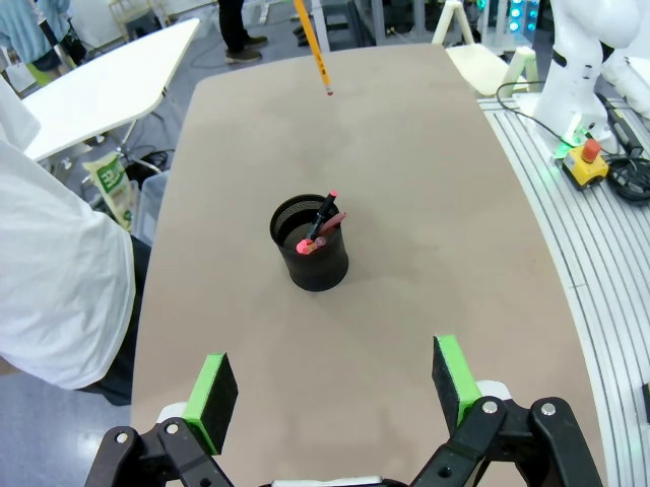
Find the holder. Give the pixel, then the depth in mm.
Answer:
(312, 247), 383 mm

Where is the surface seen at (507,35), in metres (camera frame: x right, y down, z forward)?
(1.360, -1.653, 2.217)

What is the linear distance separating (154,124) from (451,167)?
2360mm

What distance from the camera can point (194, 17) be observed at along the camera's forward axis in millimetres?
3158

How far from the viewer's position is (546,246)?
0.464 m

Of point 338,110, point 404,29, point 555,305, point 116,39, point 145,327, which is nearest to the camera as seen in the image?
point 555,305

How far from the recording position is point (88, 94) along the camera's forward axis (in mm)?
934

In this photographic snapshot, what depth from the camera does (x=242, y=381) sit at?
1.416 ft

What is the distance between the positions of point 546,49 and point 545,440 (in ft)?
10.411

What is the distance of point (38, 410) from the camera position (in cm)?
136.4

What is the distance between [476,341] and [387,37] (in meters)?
2.326

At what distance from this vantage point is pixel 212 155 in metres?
0.651

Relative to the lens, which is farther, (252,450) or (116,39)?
(116,39)

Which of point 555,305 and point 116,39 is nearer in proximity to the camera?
point 555,305

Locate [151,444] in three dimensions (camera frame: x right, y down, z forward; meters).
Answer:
(-0.054, 0.059, 0.093)

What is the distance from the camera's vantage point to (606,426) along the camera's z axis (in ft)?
1.394

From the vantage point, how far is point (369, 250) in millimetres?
503

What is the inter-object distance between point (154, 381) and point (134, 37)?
3764 mm

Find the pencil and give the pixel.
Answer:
(314, 46)
